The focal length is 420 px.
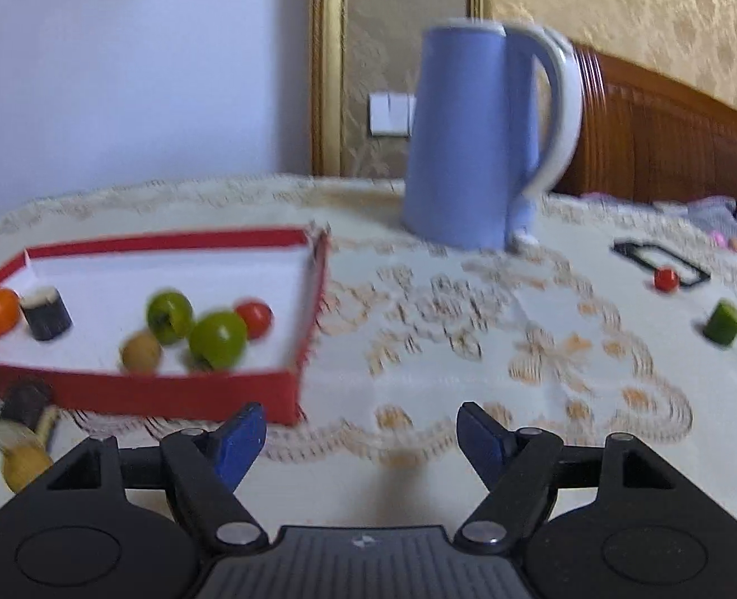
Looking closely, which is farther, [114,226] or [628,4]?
[628,4]

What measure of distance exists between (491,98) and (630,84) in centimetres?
87.2

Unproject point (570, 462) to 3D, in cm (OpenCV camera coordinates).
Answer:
(4.6, 3.6, 8.2)

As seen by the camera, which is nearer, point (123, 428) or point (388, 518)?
point (388, 518)

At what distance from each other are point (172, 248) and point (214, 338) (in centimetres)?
16.2

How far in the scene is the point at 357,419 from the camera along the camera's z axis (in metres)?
0.202

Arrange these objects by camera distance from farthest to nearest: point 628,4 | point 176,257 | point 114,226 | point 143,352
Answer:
point 628,4
point 114,226
point 176,257
point 143,352

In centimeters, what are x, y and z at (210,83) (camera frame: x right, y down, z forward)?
(-36.8, -51.1, 84.2)

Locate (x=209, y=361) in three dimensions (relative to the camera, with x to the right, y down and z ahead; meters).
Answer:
(-0.087, 0.033, 0.217)

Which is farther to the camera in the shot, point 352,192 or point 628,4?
point 628,4

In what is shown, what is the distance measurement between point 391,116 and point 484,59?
563mm

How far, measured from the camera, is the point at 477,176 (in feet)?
1.231

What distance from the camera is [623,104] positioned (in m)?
0.856

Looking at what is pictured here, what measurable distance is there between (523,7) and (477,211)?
82.3cm

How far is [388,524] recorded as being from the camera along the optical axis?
14.9 centimetres

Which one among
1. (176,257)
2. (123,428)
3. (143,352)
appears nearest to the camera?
(123,428)

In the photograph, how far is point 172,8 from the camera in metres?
0.736

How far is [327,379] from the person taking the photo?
0.756 ft

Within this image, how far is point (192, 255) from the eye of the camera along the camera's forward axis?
1.111ft

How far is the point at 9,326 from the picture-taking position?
24.0 cm

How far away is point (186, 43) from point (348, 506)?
3.356 feet

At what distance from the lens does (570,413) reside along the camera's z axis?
0.666 ft

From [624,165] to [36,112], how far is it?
60.75 inches
